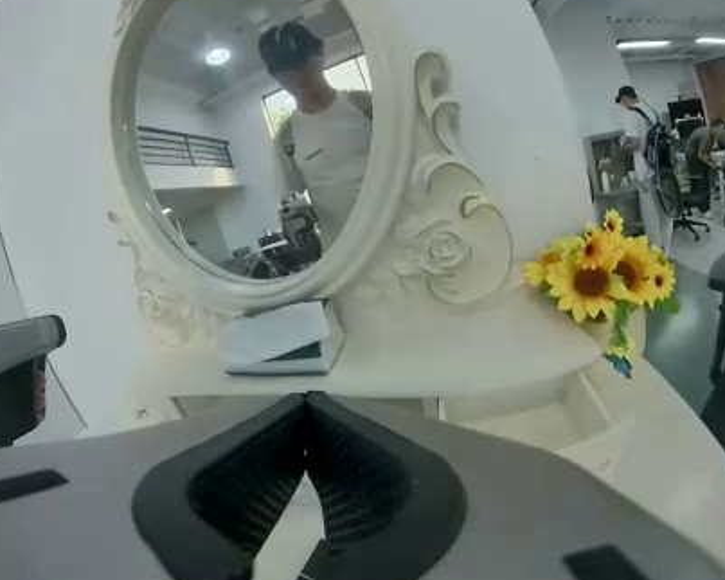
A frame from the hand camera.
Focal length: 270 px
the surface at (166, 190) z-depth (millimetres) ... 387
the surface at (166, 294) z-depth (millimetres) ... 424
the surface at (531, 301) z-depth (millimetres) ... 336
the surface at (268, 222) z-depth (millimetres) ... 392
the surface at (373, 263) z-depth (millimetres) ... 353
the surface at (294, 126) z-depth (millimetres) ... 334
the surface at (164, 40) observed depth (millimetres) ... 284
